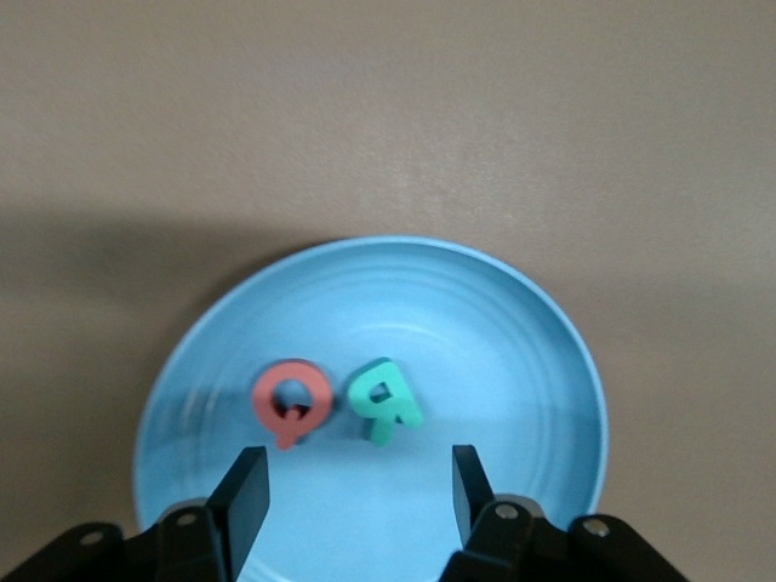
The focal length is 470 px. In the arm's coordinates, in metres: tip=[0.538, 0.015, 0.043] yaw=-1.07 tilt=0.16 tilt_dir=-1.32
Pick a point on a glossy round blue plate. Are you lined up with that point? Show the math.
Glossy round blue plate: at (509, 365)
Going straight down, the gripper lands at: (349, 414)
Offset right in the picture ≈ 0.074 m
Offset up in the picture ≈ 0.018 m
Picture right, in the arm's axes = (cos(yaw), sin(yaw)) = (cos(-1.07), sin(-1.07)) = (0.480, -0.877)
Picture up, in the arm's axes = (-sin(yaw), cos(yaw)) = (0.877, 0.480)
Move = offset right · picture right + offset up · picture up = 0.074 · (0.480, -0.877) + 0.018 · (0.877, 0.480) = (0.051, -0.056) m
Goal = tip + move = (0.538, 0.015) + (0.051, -0.056) = (0.589, -0.041) m
Distance to move = √(0.051² + (-0.056)²) = 0.076 m
Lined up (within 0.02 m)? 0.076 ≥ 0.02, so no
